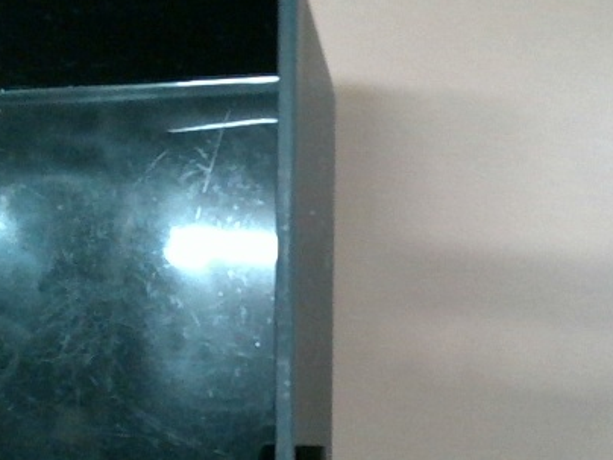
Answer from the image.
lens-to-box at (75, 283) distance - 27.0 centimetres
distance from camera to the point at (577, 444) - 30.1 centimetres
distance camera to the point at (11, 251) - 27.7 centimetres
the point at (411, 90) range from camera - 28.7 centimetres
